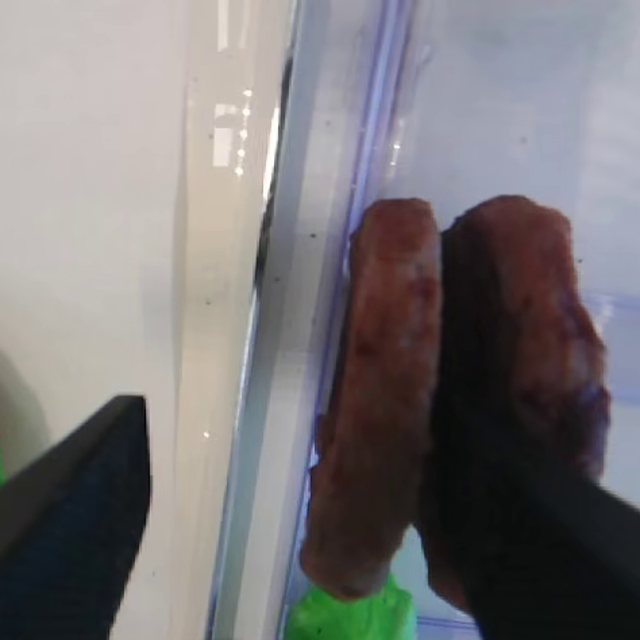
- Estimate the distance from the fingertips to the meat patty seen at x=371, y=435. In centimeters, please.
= 1.8
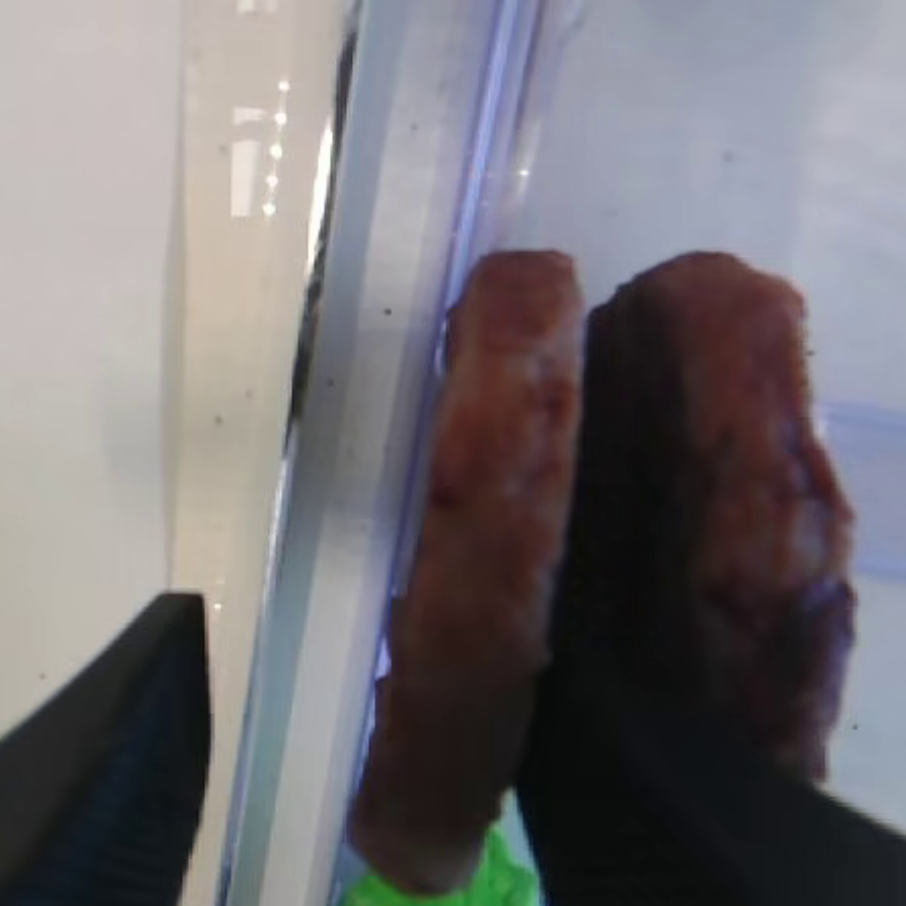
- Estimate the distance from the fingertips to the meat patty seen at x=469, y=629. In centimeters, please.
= 2.5
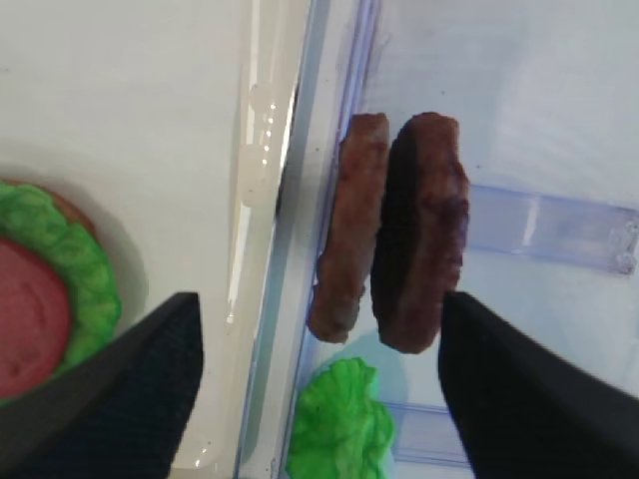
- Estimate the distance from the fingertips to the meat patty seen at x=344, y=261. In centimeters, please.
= 3.1
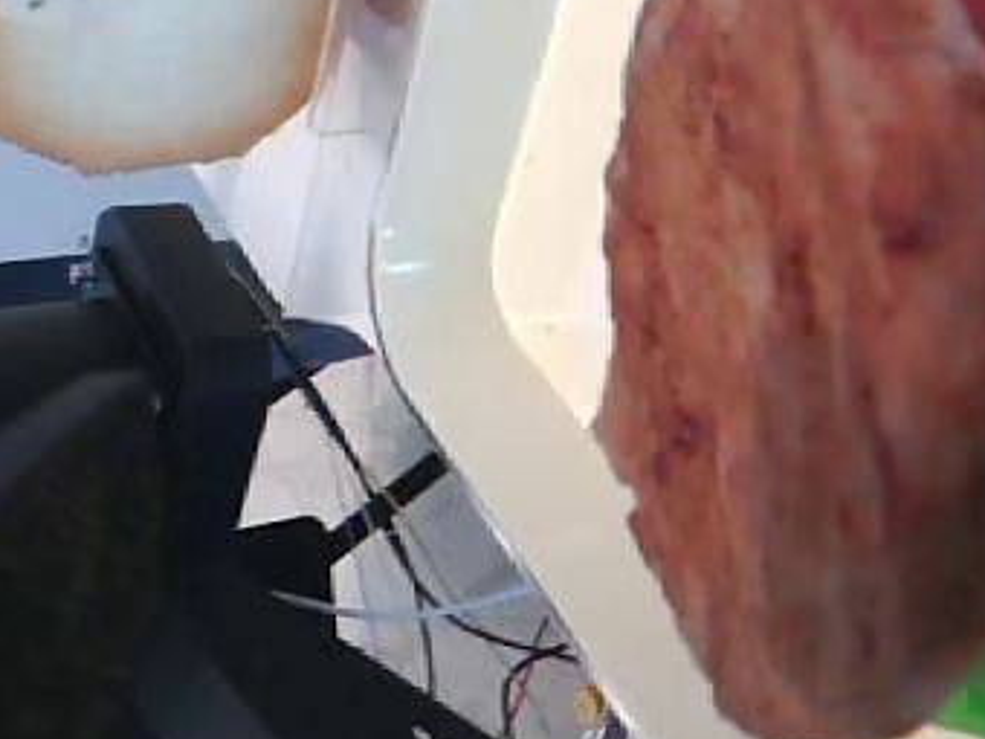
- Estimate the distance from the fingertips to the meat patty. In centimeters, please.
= 2.1
